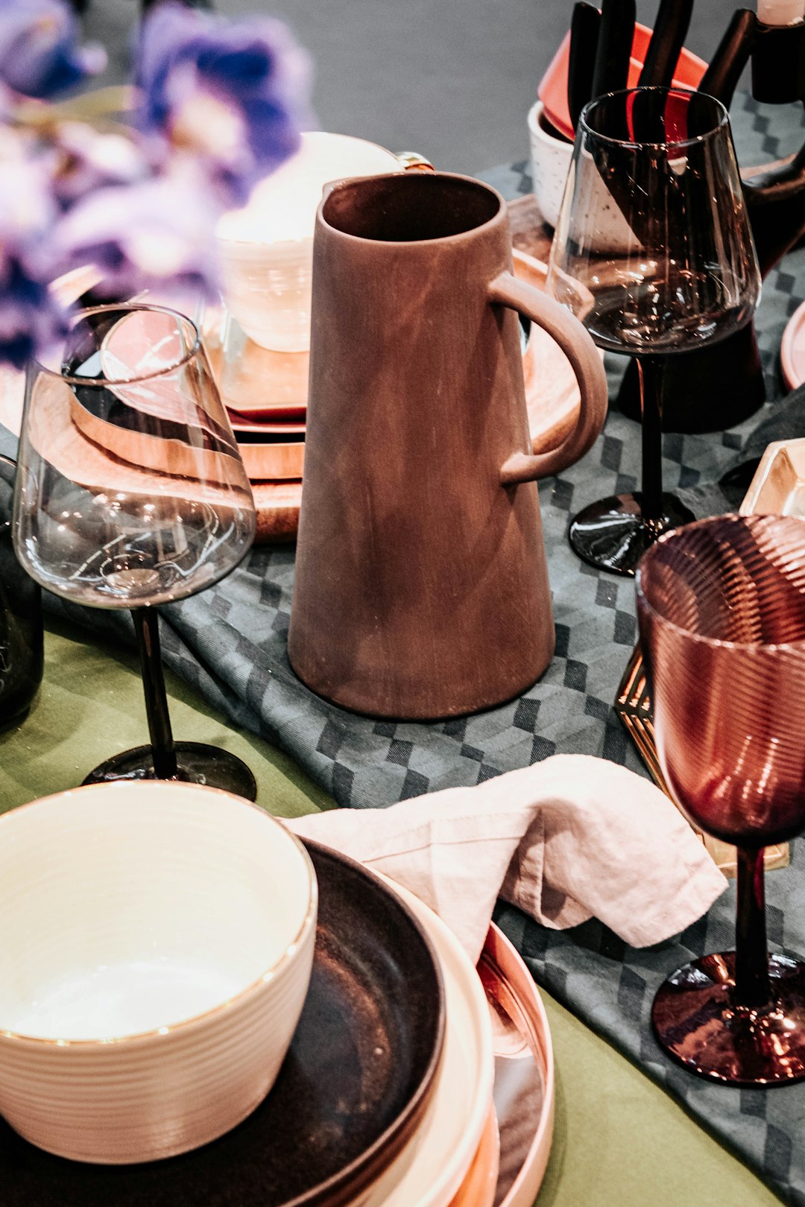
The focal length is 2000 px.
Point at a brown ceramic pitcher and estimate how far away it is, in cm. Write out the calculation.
Position in the image: (424, 453)
Edge pixels: (424, 718), (428, 173)
Apparent span = √((428 - 424)² + (718 - 173)²) = 545 px
Real span ≈ 24.1 cm
Distance from the camera = focal length · real span / apparent span = 2000 · 24.1 / 545 = 88.4 cm
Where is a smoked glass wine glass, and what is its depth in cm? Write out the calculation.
Position in the image: (133, 500)
Edge pixels: (107, 308), (173, 778)
Apparent span = √((173 - 107)² + (778 - 308)²) = 475 px
Real span ≈ 20.0 cm
Distance from the camera = focal length · real span / apparent span = 2000 · 20.0 / 475 = 84.2 cm
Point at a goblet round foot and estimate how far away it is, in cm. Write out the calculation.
Position in the image: (188, 768)
Edge pixels: (91, 771), (253, 776)
Apparent span = √((253 - 91)² + (776 - 771)²) = 162 px
Real span ≈ 7.4 cm
Distance from the camera = focal length · real span / apparent span = 2000 · 7.4 / 162 = 91.4 cm
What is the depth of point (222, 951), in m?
0.720
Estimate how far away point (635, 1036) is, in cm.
77.6
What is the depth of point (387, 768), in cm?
90.0
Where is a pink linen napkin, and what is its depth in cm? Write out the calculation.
Position in the image: (538, 848)
Edge pixels: (285, 819), (715, 866)
Apparent span = √((715 - 285)² + (866 - 819)²) = 433 px
Real span ≈ 17.5 cm
Distance from the camera = focal length · real span / apparent span = 2000 · 17.5 / 433 = 80.8 cm
